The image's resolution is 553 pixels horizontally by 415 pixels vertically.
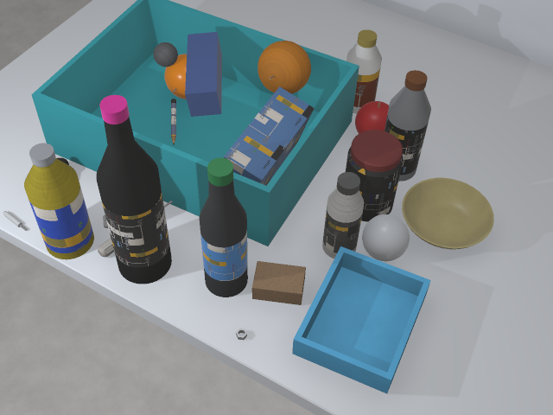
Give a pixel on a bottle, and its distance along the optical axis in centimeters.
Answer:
[409, 120], 105.5 centimeters

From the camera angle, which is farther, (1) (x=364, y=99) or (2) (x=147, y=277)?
(1) (x=364, y=99)

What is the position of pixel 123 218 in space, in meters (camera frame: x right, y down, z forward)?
(-0.190, 0.013, 0.909)

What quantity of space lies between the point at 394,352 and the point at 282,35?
686mm

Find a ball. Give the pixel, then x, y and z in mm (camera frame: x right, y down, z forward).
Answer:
(385, 238), at (150, 42, 1007)

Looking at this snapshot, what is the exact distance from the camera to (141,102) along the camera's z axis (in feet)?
4.113

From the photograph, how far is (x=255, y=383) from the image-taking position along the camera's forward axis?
5.416ft

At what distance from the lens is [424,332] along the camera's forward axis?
0.981 m

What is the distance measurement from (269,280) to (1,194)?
1.463 ft

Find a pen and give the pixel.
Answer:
(174, 119)

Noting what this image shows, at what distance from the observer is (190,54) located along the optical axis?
3.774 feet

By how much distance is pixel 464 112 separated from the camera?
49.57 inches

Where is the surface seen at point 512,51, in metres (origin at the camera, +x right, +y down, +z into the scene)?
(0.439, -0.290, 1.361)

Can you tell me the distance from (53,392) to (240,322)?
82.3 cm

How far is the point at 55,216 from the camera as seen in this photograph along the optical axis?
97.0 cm

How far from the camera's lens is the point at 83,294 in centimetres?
179.2

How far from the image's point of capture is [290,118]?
109.2cm

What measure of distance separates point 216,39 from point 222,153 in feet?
0.594

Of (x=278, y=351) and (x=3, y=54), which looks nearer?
(x=278, y=351)
